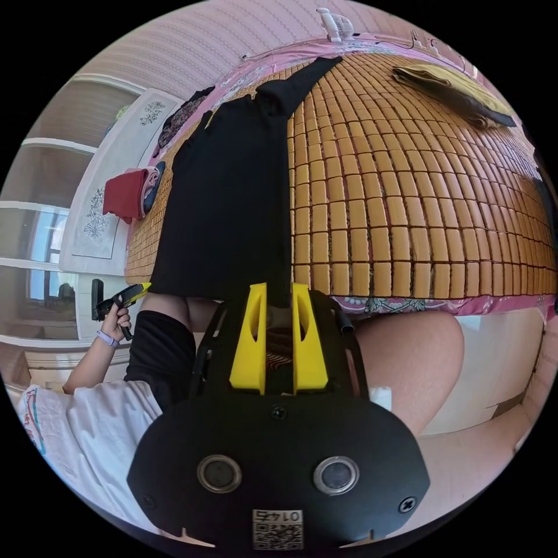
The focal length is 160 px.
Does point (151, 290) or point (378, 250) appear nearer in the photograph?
point (378, 250)

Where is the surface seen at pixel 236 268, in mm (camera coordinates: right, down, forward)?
(-65, -23, 235)

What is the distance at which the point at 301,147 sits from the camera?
0.194m

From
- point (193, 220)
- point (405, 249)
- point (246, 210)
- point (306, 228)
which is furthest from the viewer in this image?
point (193, 220)

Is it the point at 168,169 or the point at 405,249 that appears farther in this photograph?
the point at 168,169

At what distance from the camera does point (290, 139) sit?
0.667 ft

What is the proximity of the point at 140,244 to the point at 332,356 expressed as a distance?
0.829 meters

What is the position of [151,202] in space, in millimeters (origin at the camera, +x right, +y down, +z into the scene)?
(-546, -348, 512)

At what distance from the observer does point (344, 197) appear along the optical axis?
0.163m

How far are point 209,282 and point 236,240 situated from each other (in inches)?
3.45

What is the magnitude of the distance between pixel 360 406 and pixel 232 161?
378mm

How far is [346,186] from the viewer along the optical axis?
0.533 feet

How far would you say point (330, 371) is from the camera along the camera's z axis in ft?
0.199

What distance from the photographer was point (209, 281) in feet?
0.870

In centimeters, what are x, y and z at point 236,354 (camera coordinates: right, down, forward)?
(-2.0, 3.1, 6.8)

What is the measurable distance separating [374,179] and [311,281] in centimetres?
14.3

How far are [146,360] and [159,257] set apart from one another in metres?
0.273

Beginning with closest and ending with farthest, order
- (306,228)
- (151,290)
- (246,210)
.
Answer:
(306,228)
(246,210)
(151,290)

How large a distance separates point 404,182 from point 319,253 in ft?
0.435

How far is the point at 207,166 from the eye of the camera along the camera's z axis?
30.5cm

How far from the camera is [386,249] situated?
5.56 inches

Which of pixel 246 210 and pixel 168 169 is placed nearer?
pixel 246 210

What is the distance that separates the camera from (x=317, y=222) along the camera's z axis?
7.03 inches
